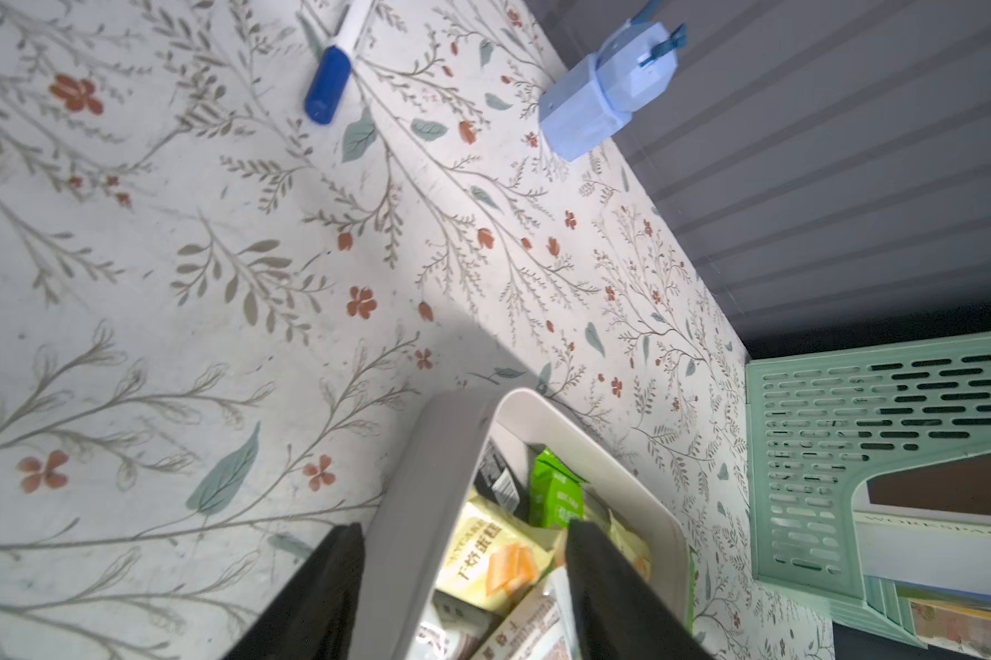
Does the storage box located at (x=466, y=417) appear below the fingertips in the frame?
No.

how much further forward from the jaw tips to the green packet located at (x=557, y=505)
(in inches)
3.7 in forward.

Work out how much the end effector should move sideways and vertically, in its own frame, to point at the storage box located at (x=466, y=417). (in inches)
Move the gripper 0.1 in right and 0.9 in down.

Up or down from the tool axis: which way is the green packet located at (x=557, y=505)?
You'd move down.

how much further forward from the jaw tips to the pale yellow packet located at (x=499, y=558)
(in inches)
2.0 in forward.

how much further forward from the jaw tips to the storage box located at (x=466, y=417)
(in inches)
2.9 in forward.

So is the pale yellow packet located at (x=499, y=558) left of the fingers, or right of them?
right

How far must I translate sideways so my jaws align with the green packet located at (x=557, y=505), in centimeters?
Best guess: 6.0 cm right.

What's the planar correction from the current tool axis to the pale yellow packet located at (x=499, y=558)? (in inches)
You'd move 0.8 in right and 3.3 in down.

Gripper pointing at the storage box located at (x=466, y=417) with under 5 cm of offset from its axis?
Yes.

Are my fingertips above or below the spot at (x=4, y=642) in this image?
The fingertips appear above the spot at (x=4, y=642) in the image.

